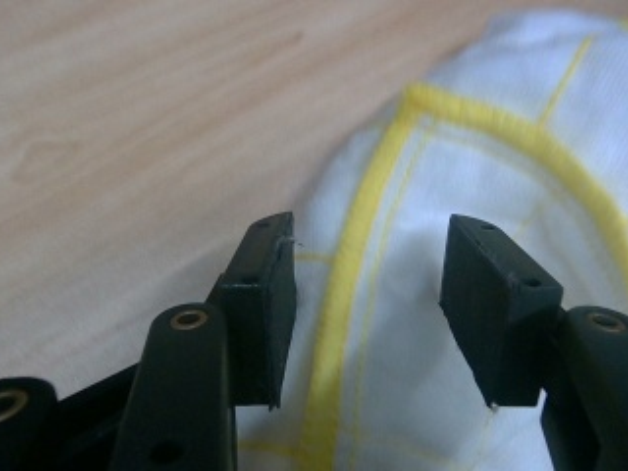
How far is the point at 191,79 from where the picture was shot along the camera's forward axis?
0.515 ft

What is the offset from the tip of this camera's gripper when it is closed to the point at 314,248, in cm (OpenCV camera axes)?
(-1.4, 0.1, 0.6)

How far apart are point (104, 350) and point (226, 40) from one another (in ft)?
0.391

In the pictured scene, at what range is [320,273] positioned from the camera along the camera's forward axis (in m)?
0.112

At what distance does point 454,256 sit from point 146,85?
12.4 centimetres

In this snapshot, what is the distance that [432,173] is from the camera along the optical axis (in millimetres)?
126

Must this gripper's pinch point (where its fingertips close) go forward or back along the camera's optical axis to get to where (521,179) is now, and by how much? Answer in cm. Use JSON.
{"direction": "forward", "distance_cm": 2.1}

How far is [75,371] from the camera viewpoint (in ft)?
0.379

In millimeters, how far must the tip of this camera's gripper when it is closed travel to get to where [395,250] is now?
9

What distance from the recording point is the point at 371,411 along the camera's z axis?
0.314 ft

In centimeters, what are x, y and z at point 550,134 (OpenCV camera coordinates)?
(8.1, -3.5, 14.2)

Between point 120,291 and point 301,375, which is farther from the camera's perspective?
point 120,291

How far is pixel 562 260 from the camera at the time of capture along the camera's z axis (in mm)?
126

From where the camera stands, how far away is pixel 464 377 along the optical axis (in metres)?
0.099

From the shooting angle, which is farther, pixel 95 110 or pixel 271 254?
pixel 95 110

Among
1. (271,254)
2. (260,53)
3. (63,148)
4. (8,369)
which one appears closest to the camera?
(271,254)

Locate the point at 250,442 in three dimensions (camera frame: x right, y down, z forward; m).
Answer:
(-0.016, 0.052, 0.106)

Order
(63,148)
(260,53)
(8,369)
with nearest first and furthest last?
1. (8,369)
2. (63,148)
3. (260,53)

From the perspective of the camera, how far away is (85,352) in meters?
0.117

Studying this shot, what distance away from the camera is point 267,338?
0.076m

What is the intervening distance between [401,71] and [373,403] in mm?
125

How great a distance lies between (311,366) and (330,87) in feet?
0.343

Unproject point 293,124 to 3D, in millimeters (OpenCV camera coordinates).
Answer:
(-7, -39, 152)

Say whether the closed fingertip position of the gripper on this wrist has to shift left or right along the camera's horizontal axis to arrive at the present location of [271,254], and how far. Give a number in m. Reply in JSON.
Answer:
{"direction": "left", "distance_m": 0.023}

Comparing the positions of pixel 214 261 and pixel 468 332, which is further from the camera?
pixel 214 261

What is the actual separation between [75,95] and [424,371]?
14.5 centimetres
